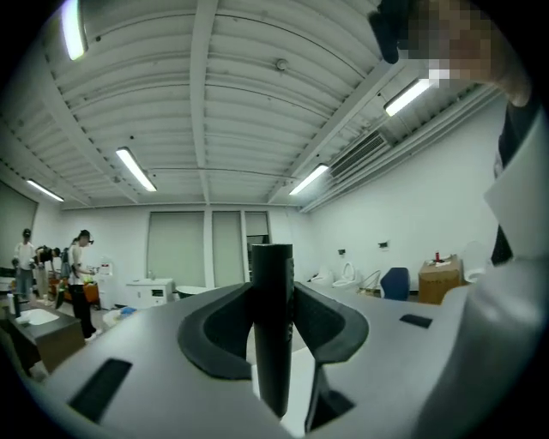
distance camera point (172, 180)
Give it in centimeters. 230.7 cm
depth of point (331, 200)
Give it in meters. 3.471 m
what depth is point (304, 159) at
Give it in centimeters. 202.6 cm
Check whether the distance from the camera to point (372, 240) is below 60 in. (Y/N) N
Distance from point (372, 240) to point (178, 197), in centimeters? 475.6 cm
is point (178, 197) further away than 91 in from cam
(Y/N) Y
